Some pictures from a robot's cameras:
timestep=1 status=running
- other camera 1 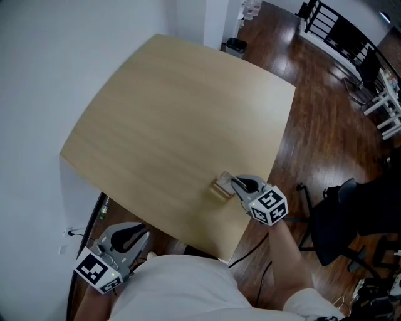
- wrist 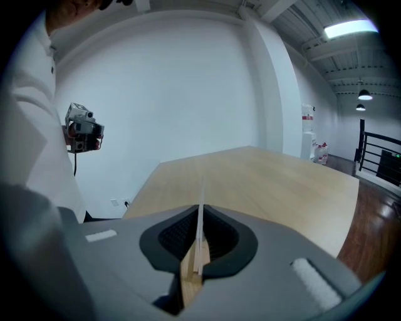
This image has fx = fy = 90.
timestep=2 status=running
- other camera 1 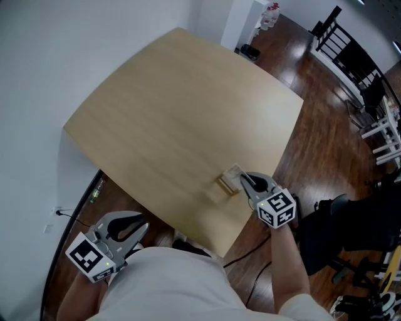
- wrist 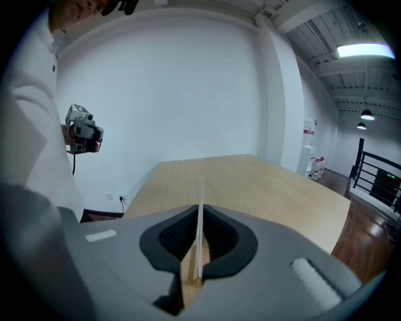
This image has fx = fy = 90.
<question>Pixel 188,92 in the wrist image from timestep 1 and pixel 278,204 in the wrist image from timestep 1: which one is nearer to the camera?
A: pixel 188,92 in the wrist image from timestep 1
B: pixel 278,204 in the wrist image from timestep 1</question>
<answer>B</answer>
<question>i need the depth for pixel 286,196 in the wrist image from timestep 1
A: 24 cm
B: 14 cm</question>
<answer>A</answer>
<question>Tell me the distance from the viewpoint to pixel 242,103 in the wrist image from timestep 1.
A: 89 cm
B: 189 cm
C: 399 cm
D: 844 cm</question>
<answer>A</answer>
